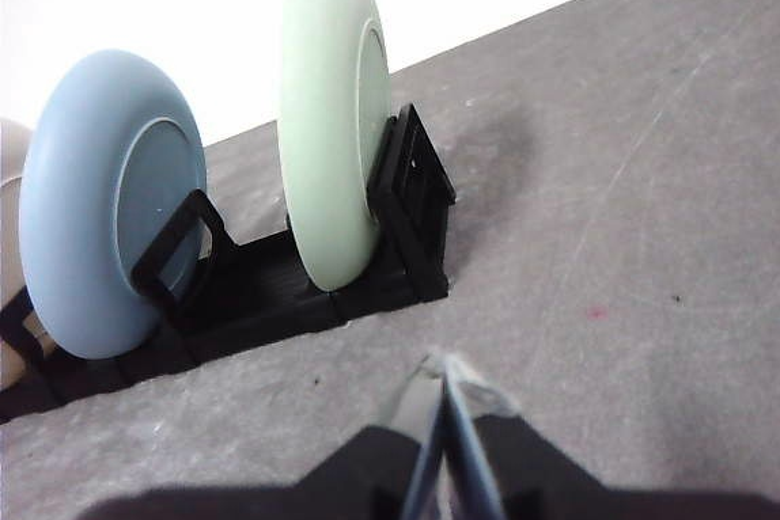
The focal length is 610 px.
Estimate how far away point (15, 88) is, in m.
0.819
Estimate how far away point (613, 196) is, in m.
0.371
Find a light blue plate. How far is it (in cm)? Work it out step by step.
Location: (116, 158)
Opposite edges: (54, 340), (153, 65)
Apparent span = √((153 − 54)² + (340 − 65)²) = 292 px
Physical span ≈ 17.8 cm
Distance = focal length × physical span ÷ apparent span = 610 × 17.8 ÷ 292 = 37.2 cm
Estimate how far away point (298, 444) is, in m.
0.310
